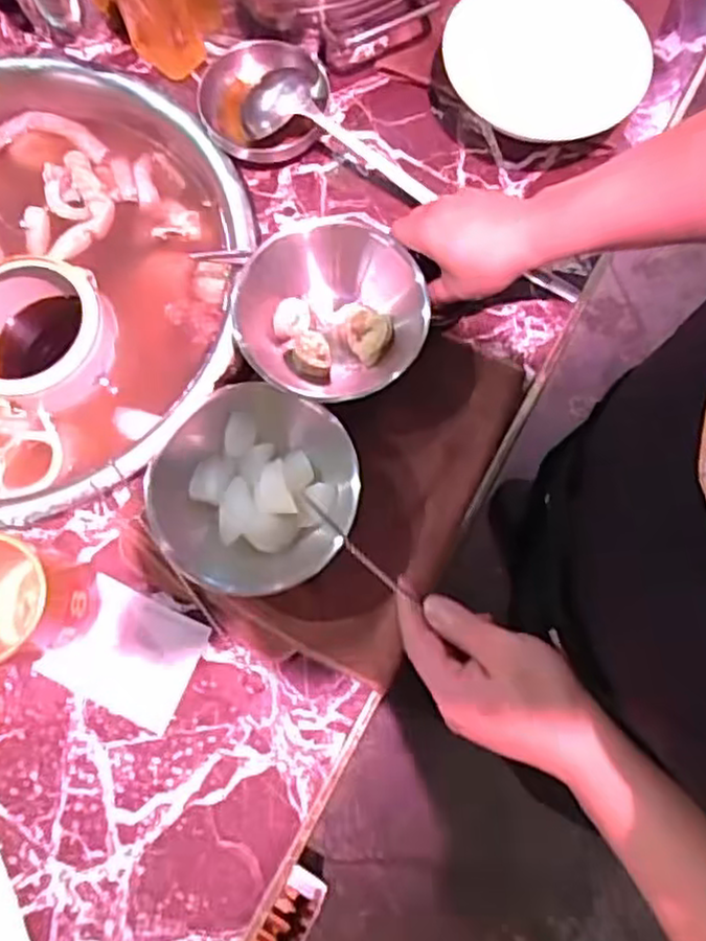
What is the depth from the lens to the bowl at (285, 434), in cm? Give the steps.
Edge pixels: (144, 489), (361, 489)
Physical size across the line of sight ≈ 16.3 cm
Size in the image = 361 − 144 = 217 px
Focal length ≈ 760 px
Distance = focal length × physical size ÷ size in the image = 760 × 16.3 ÷ 217 = 57.1 cm
